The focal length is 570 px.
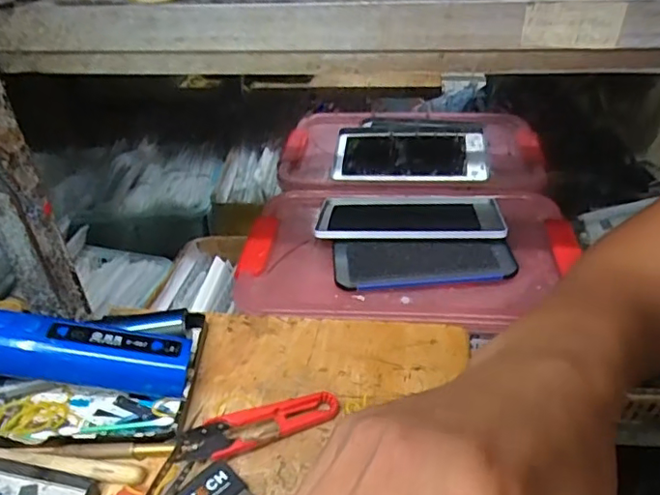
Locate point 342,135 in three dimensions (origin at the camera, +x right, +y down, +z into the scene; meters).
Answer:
(0.016, -0.139, 0.704)

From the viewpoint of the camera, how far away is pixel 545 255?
1.738 feet

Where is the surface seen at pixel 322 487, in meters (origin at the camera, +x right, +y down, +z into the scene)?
(-0.002, 0.077, 0.182)

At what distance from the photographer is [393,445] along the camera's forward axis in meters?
0.168

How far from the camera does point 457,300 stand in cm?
49.7

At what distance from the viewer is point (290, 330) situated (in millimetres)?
428

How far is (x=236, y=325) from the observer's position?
0.435m

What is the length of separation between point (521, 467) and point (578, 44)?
23.1 centimetres

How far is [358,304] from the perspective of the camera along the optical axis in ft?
1.615

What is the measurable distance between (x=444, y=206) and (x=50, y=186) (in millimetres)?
508

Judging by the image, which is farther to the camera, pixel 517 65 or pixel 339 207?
pixel 339 207

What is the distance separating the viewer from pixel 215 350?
0.417 metres

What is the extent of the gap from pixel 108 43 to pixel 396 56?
16.5 cm

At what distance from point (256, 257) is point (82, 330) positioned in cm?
21.0

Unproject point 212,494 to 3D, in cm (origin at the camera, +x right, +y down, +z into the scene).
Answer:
(-6.6, 13.8, 31.6)

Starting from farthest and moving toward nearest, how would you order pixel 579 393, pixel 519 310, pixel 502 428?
pixel 519 310
pixel 579 393
pixel 502 428

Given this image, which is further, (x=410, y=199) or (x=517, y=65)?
(x=410, y=199)

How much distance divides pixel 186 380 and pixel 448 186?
37.4 centimetres

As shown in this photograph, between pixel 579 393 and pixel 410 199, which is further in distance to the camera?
pixel 410 199

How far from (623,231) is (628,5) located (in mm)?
123

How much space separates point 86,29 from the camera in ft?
1.055

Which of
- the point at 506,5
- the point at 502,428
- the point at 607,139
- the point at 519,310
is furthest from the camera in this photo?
the point at 607,139

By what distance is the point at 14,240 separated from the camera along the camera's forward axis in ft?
1.250
